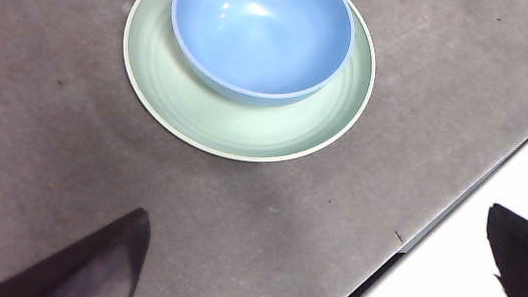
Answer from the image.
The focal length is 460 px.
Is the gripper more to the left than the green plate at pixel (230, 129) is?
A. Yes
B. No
B. No
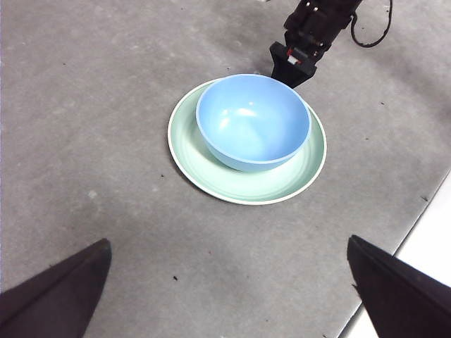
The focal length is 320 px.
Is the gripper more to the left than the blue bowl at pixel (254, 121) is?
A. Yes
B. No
A. Yes
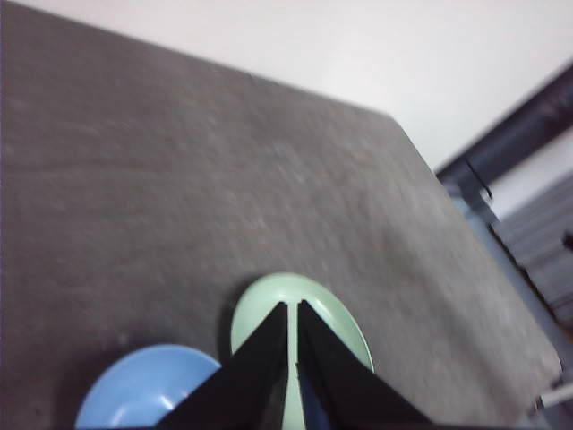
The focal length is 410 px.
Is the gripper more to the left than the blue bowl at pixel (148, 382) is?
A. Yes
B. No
B. No
